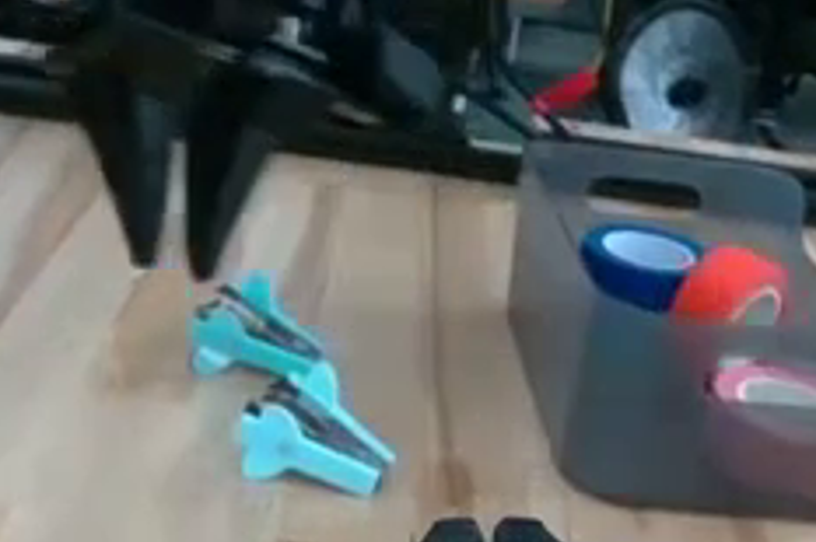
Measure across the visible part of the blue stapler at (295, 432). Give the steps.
Real size ~ 4.3 cm
Endpoints: (267, 394), (336, 487)
Size in pixels = sqrt((336 - 267)**2 + (487 - 394)**2) = 116 px
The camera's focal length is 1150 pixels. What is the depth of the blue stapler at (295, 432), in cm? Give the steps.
Depth = focal length * real size / size in pixels = 1150 * 4.3 / 116 = 42.6 cm
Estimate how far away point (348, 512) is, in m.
0.395
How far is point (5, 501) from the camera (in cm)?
37.3
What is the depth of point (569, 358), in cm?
43.0
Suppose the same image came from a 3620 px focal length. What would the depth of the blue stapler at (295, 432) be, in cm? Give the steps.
Depth = focal length * real size / size in pixels = 3620 * 4.3 / 116 = 134.2 cm
